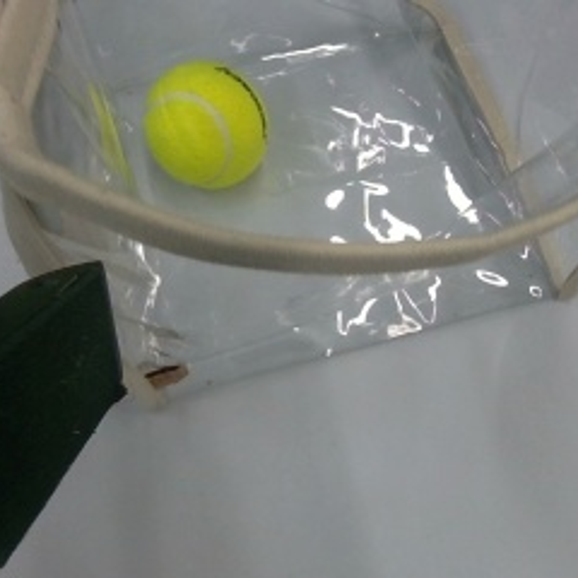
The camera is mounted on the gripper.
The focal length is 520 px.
- Determine whether the ball is narrower than 0.1 m.
a) No
b) Yes
- b
- How far away from the viewer does the ball sit?
a) 0.264 m
b) 0.187 m
- a
